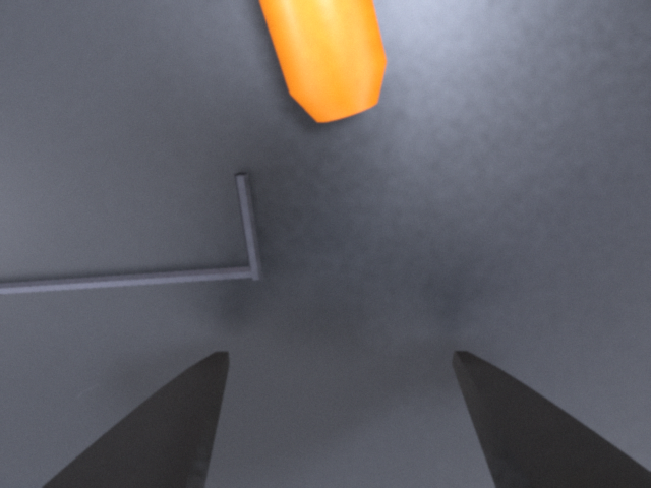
(1) Distance from the hex key seen at (166, 277) to the spot at (601, 418)? Tell me briefly.
Solution: 15.0cm
(2) How far back from the lens is the hex key seen at (166, 277)? Tell me briefly.
Solution: Maybe 11.2cm.
(3) Which is further off, the spot at (630, 320) or the spot at (272, 119)? Tell me briefly.
Solution: The spot at (630, 320) is the farther one.
(4) Checking: how far is the spot at (601, 418) from my camera right now? Tell me briefly.
Solution: That's 14.1cm.
(5) For the log: distance between the spot at (164, 146) and the spot at (145, 292)? Tell me briefly.
Solution: Estimated: 4.3cm.
(6) depth from camera for the spot at (69, 26)
Tell me briefly.
Solution: 8.9cm.
